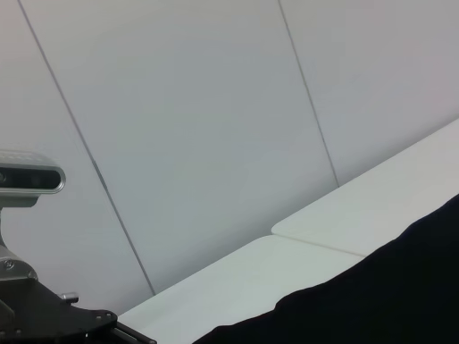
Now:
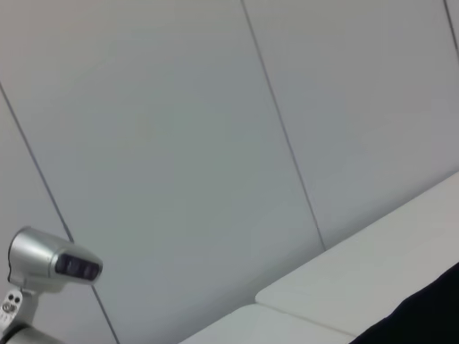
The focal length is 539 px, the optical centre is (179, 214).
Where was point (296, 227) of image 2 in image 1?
[311, 165]
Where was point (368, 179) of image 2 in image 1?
[382, 118]
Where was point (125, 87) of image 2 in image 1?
[147, 28]
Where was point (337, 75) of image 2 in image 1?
[352, 15]
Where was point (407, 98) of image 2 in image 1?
[422, 38]
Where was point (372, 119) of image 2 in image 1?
[387, 58]
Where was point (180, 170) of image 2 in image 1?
[201, 109]
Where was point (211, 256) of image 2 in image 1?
[230, 193]
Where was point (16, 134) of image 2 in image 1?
[47, 75]
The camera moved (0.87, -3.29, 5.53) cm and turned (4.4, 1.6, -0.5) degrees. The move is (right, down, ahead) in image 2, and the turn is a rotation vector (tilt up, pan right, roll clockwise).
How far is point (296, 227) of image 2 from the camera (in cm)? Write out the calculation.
Same point in image 1: (311, 165)
Lens distortion: small
Corrected for the turn = (311, 165) rotated by (-4.4, -1.6, 0.5) degrees = (295, 208)
Disparity in y = 208 - 227 = -19 px
Pixels from centre = 208 - 214 = -6 px
Depth = (focal length · move down - pixels from centre · move ahead) / disparity = (539 · (-3.29) - (-6) · 5.53) / (-19) = (-1773.31 - (-33.18)) / (-19) = -1740.13 / (-19) = 91.6 cm
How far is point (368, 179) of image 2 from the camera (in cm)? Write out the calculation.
Same point in image 1: (382, 118)
Lens distortion: small
Corrected for the turn = (382, 118) rotated by (-4.4, -1.6, 0.5) degrees = (364, 163)
Disparity in y = 163 - 179 = -16 px
Pixels from centre = 163 - 214 = -51 px
Depth = (focal length · move down - pixels from centre · move ahead) / disparity = (539 · (-3.29) - (-51) · 5.53) / (-16) = (-1773.31 - (-282.03)) / (-16) = -1491.28 / (-16) = 93.2 cm
